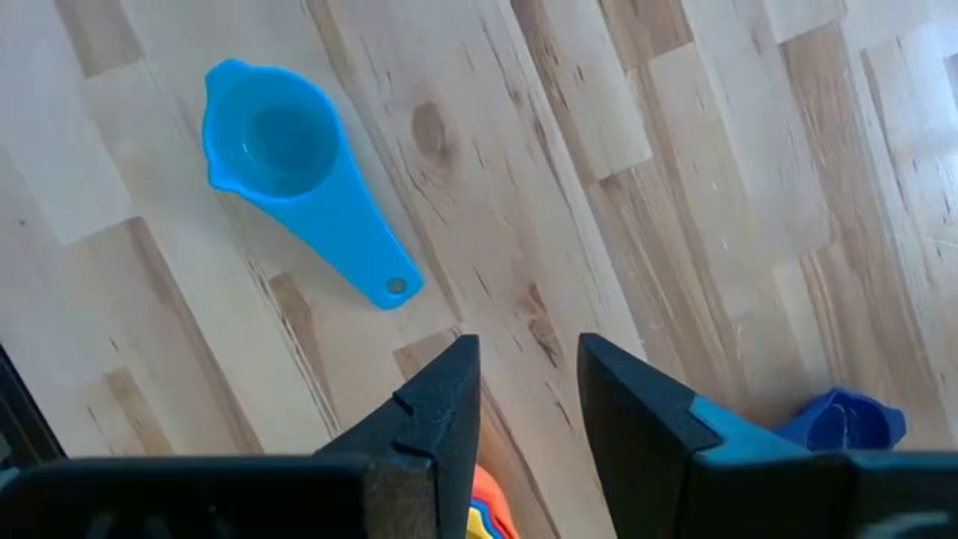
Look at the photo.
Q1. The blue cup located at x=280, y=159, left or right of the fingertips, and how much?
A: right by 4.4 inches
B: left by 4.4 inches
A1. B

Q2. Going 3 inches along the direction the fingers point: short of the blue cup located at x=280, y=159 still?
A: Yes
B: No
A2. A

